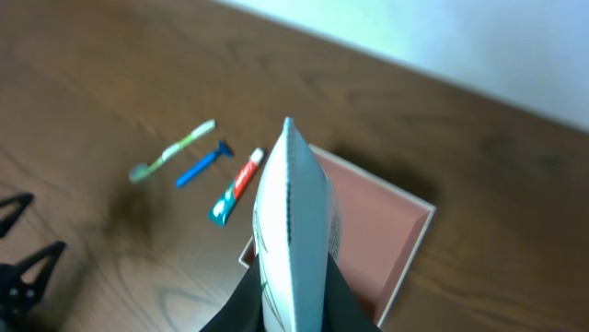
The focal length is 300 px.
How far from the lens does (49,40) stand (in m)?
0.732

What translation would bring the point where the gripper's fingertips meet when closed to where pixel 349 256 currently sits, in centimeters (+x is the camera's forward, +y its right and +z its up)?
(36.9, 9.0, -10.8)

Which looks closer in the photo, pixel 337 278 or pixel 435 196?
pixel 337 278

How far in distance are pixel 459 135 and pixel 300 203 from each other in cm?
51.7

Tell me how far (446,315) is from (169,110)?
60.0 centimetres

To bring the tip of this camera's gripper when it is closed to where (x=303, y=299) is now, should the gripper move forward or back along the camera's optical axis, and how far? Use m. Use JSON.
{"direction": "back", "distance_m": 0.029}

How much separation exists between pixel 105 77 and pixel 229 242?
18.92 inches

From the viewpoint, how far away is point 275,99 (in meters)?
0.579

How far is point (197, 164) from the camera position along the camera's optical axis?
552 millimetres

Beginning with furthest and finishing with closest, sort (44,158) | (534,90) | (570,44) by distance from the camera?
(44,158)
(534,90)
(570,44)

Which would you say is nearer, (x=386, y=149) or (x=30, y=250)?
(x=386, y=149)

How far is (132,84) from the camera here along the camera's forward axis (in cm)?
64.5

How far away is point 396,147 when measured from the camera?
51.2 centimetres

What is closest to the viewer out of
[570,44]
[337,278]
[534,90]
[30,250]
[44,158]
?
[337,278]

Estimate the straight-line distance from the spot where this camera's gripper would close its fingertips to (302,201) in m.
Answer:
0.034

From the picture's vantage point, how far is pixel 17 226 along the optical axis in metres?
0.571

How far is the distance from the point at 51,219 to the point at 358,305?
0.693 m

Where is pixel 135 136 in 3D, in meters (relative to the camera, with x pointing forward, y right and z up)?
(0.598, -0.314, 0.056)

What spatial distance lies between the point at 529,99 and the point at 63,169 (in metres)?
0.861

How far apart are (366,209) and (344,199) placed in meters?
0.039

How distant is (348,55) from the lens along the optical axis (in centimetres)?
58.6

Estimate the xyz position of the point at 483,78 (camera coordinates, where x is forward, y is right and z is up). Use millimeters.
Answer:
(489, 317, 142)

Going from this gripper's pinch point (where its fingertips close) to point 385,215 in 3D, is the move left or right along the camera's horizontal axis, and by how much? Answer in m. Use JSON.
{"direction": "right", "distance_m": 0.149}

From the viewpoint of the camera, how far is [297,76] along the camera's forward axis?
588mm

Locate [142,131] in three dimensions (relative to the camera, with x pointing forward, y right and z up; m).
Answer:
(0.600, -0.302, 0.067)

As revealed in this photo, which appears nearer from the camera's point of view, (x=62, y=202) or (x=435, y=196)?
(x=435, y=196)

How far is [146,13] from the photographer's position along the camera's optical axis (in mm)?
711
